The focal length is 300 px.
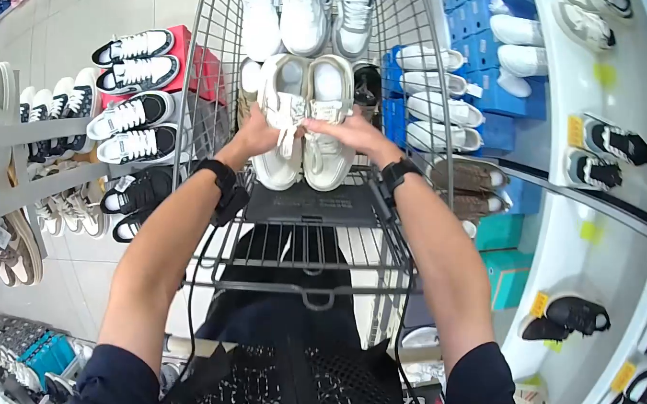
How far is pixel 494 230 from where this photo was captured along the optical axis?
1090 millimetres

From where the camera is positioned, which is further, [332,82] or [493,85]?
[493,85]

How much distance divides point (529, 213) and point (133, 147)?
5.155 feet

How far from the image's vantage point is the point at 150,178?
29.02 inches

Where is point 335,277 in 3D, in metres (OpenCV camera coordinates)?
(0.033, 0.185, 0.716)

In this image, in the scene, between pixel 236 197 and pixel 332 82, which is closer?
pixel 236 197

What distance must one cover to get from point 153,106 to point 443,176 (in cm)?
88.1

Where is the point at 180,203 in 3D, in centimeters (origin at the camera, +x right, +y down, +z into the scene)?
(-15.9, 0.0, 30.4)

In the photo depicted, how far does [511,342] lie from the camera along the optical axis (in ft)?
2.380

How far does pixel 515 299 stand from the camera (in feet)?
3.217

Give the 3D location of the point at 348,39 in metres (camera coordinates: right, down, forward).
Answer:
(0.081, -0.420, 0.685)

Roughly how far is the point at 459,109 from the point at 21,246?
4.267ft

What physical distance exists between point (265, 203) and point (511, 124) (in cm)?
130.8

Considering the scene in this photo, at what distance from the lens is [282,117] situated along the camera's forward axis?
0.490 m

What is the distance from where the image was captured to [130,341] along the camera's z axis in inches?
7.48

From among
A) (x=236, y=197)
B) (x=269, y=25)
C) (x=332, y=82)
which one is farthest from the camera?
(x=269, y=25)

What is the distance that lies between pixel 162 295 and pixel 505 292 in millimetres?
1146

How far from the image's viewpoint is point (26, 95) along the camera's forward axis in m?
0.643

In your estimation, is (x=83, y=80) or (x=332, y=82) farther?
(x=83, y=80)

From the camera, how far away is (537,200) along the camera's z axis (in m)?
1.121

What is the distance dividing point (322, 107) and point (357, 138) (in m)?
0.084

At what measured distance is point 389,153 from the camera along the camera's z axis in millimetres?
423

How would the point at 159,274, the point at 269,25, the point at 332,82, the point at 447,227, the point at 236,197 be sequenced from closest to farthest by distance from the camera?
the point at 159,274, the point at 447,227, the point at 236,197, the point at 332,82, the point at 269,25
